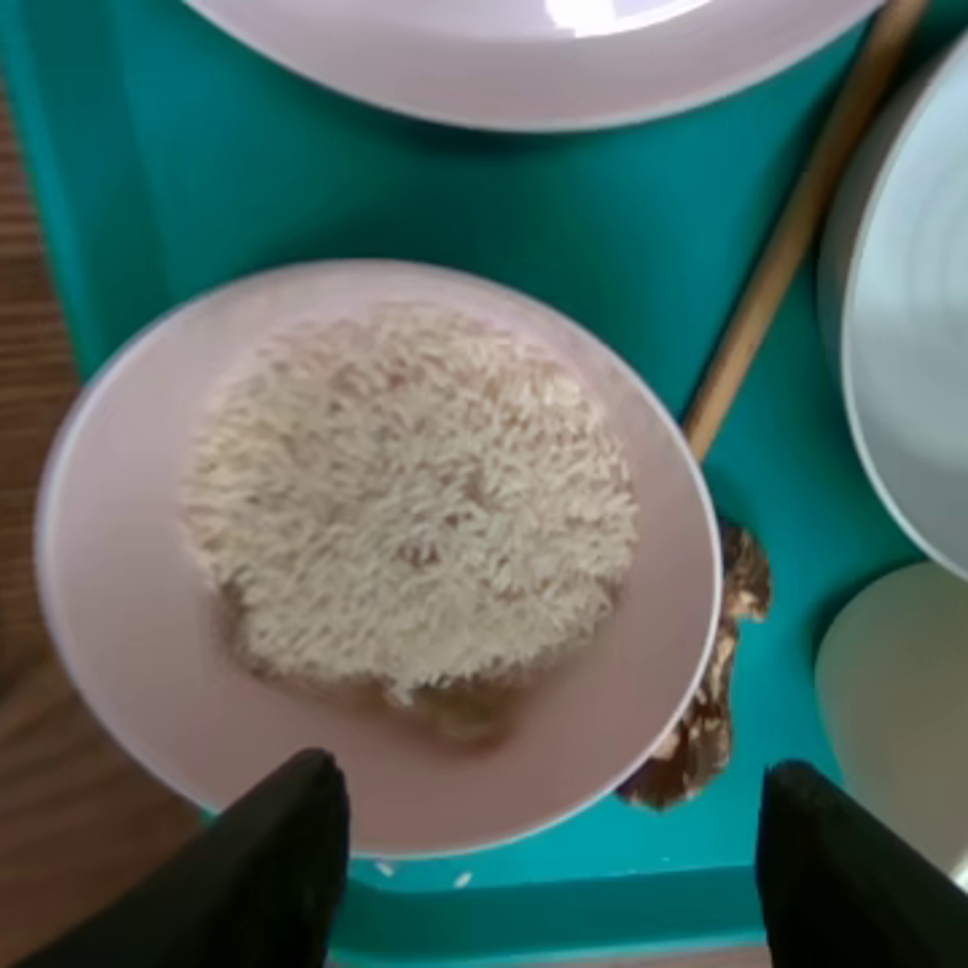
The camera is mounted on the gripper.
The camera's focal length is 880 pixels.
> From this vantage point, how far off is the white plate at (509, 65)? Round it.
About 16 centimetres
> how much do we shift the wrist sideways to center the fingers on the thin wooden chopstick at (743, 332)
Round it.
Right 4 centimetres
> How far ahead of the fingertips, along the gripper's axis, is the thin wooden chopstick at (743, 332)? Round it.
About 11 centimetres
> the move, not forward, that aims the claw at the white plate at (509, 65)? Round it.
Left 1 centimetre, up 7 centimetres
